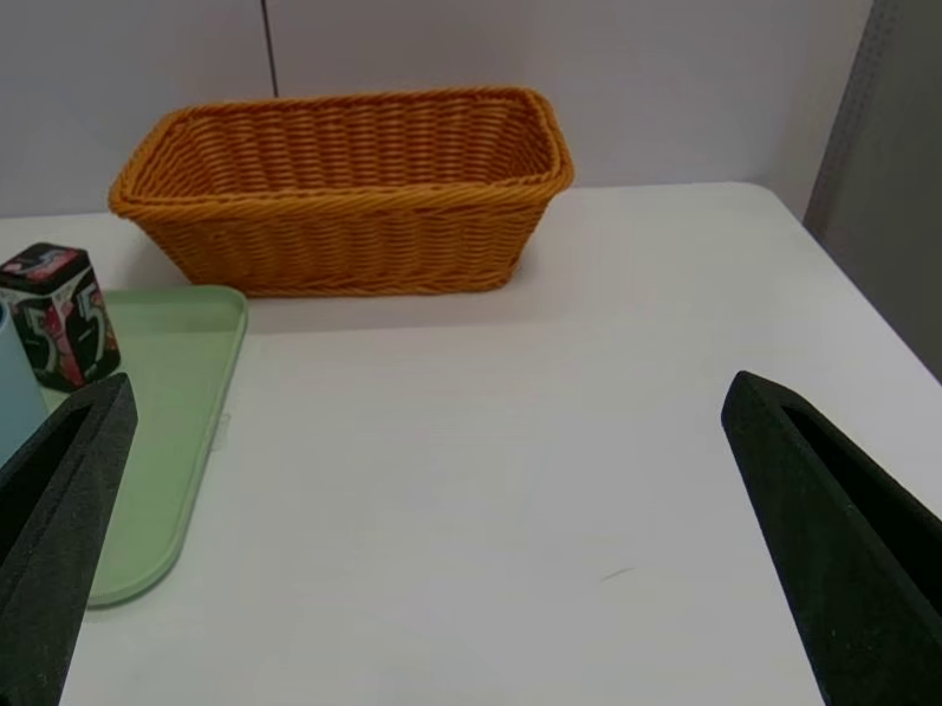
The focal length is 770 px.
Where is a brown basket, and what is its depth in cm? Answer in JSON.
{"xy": [362, 193], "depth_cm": 45.7}
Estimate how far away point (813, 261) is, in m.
0.528
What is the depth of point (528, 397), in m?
0.437
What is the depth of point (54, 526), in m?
0.088
